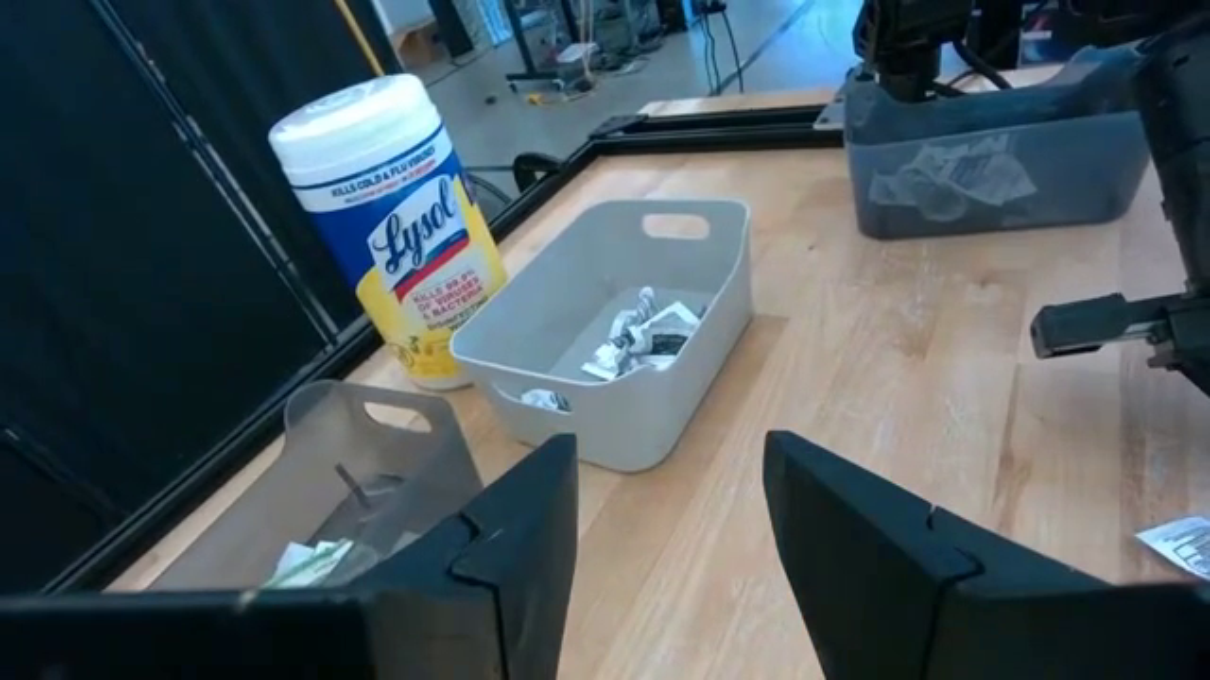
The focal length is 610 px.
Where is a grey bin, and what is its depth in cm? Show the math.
Position in the image: (522, 346)
Endpoints: (516, 437), (748, 217)
Size in the image = √((748 − 516)² + (437 − 217)²) = 320 px
Actual size ≈ 21.4 cm
Distance from the camera = focal length × actual size ÷ size in the image = 610 × 21.4 ÷ 320 = 40.8 cm
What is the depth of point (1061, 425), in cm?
31.2
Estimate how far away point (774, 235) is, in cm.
53.5
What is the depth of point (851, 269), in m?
0.467
